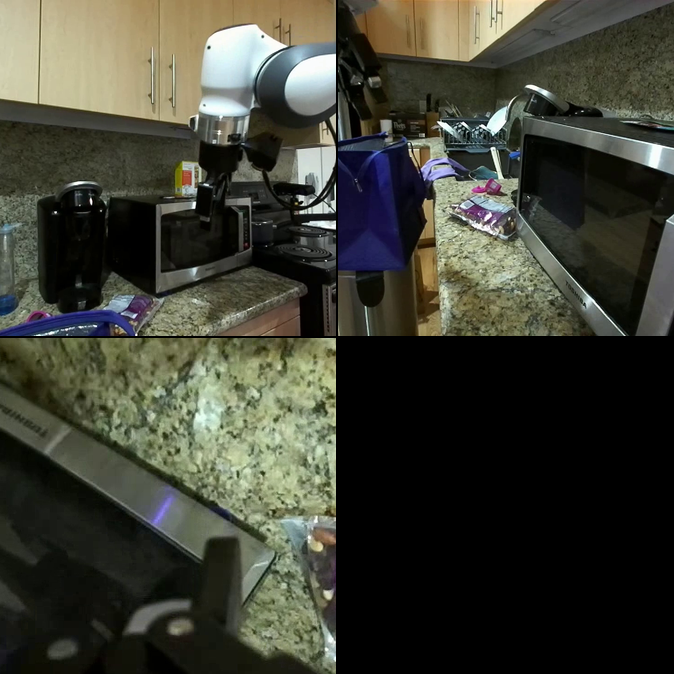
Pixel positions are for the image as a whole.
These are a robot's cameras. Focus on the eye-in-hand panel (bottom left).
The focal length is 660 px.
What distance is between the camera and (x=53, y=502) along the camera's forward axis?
0.532m

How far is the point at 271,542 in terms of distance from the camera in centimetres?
56.3

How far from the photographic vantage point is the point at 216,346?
49.0 centimetres

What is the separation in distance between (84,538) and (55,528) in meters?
0.024

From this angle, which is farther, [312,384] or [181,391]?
[181,391]

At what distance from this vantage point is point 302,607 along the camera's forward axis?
0.586m

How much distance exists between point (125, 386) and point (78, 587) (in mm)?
169

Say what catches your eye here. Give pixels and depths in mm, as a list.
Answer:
- granite counter [260, 372]: 480 mm

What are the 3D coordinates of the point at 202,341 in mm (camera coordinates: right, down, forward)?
(26, -122, 493)

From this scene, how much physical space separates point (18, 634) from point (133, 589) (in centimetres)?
8.0

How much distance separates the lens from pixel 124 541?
0.511 metres

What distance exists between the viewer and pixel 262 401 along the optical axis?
0.492 meters

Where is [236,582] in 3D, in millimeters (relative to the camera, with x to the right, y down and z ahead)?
(14, 16, 139)

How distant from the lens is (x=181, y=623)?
118 mm

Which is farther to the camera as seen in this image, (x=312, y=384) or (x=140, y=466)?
(x=140, y=466)

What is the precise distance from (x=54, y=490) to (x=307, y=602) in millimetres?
234

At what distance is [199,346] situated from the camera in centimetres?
49.7

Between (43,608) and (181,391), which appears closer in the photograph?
(43,608)
